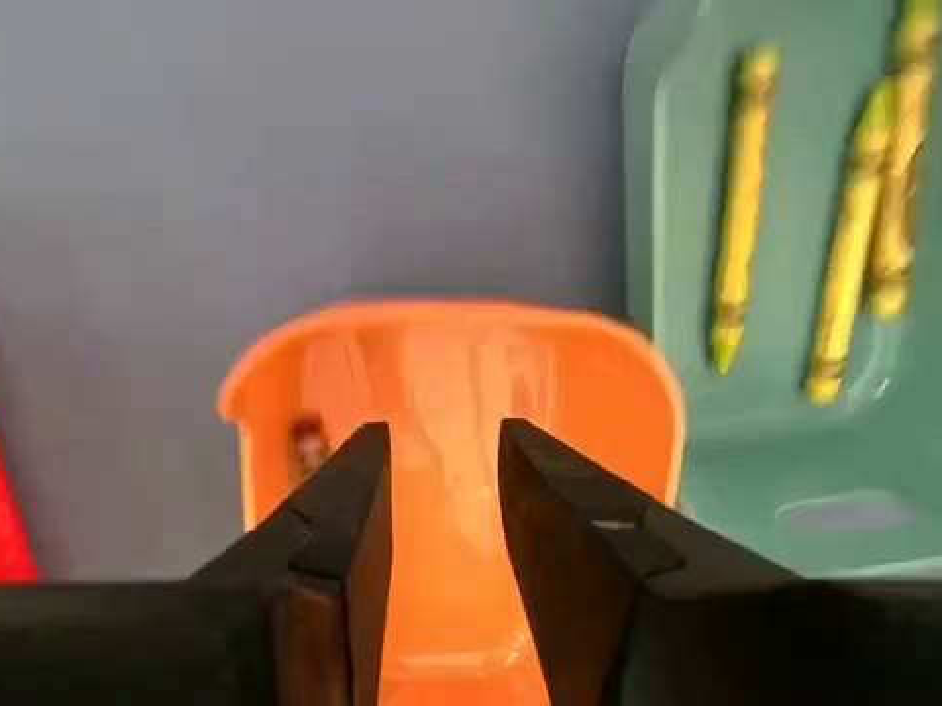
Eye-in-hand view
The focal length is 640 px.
(1) Suppose someone nudged the yellow crayon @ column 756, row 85 farther from the gripper. In the camera's view, would it shift left or right?
Solution: right
(2) Should someone who says the yellow crayon appears left of the gripper in the wrist camera view be corrected?
Solution: yes
